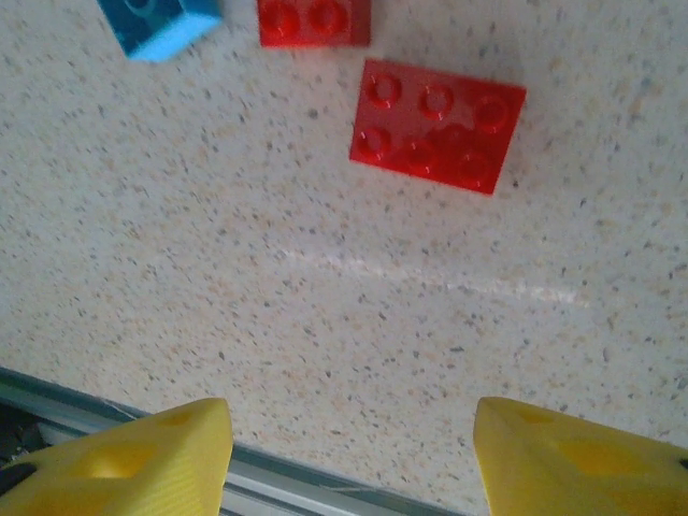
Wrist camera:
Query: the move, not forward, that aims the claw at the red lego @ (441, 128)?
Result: 2.7 centimetres to the right / 5.3 centimetres up.
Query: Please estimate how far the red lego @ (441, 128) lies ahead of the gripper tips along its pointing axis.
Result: ~6.1 centimetres.
